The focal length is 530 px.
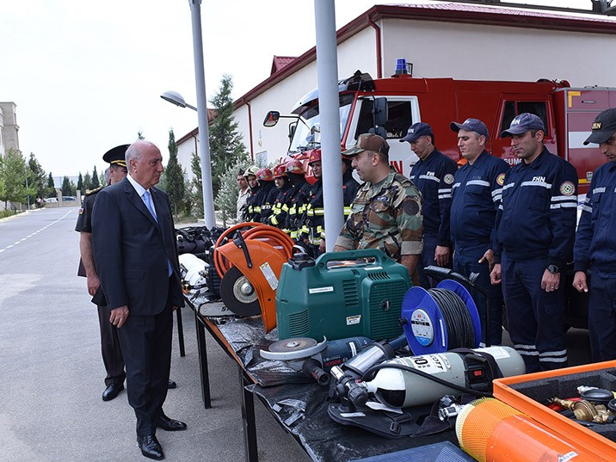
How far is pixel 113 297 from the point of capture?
10.5ft

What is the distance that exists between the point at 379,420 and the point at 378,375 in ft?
0.53

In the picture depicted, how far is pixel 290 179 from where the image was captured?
22.5ft

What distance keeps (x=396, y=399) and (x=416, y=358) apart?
0.19 meters

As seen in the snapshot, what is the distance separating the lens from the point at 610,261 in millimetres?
3158

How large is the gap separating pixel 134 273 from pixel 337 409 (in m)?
1.82

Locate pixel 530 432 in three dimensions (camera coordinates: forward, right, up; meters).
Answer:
(1.42, 0.58, -0.53)

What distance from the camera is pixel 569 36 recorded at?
14248mm

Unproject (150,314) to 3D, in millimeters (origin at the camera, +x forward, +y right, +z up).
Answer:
(3343, -1010, -534)

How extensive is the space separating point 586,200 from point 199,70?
7.46m

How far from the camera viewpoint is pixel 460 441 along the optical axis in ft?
5.42

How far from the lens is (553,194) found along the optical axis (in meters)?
3.58

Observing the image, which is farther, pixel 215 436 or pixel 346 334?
pixel 215 436

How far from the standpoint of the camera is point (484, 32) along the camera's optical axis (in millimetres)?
13264

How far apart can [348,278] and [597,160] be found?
23.7 feet

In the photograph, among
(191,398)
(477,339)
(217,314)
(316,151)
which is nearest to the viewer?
(477,339)

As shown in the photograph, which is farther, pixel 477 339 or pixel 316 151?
pixel 316 151

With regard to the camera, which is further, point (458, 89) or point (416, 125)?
point (458, 89)

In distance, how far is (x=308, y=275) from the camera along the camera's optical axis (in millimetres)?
2610

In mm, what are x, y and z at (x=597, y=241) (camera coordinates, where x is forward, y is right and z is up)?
(3218, 1684, -61)

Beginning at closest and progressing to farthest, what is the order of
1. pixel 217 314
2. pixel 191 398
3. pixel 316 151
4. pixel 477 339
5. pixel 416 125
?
pixel 477 339
pixel 217 314
pixel 191 398
pixel 416 125
pixel 316 151

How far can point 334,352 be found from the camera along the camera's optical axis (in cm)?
249

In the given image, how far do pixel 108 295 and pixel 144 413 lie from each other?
841 mm
